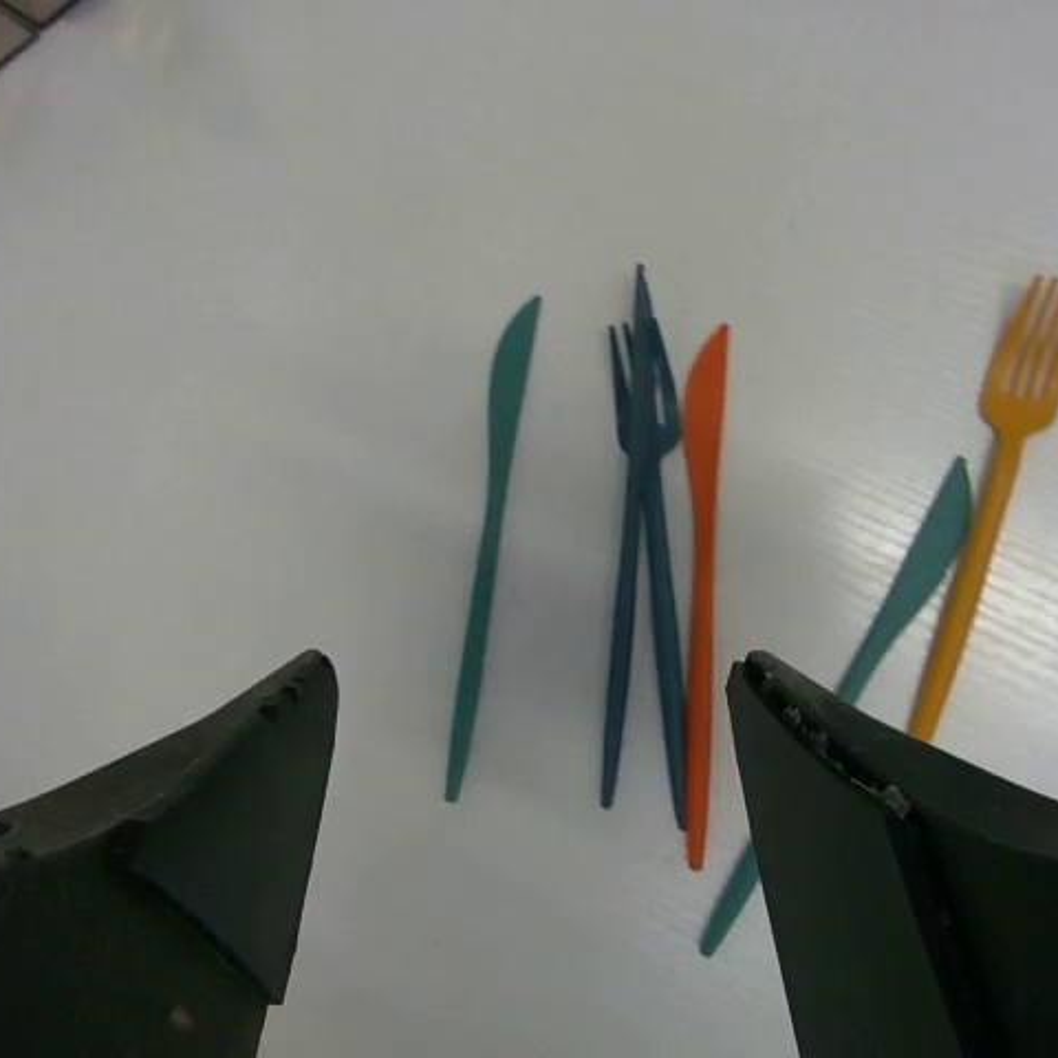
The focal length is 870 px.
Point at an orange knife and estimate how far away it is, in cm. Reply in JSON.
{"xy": [704, 574], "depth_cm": 29.9}
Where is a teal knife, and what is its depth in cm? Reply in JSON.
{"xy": [490, 552], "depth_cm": 32.0}
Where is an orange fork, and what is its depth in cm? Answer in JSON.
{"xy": [1008, 474], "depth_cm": 27.4}
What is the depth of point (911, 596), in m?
0.283
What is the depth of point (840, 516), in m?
0.289
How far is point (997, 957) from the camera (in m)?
0.063
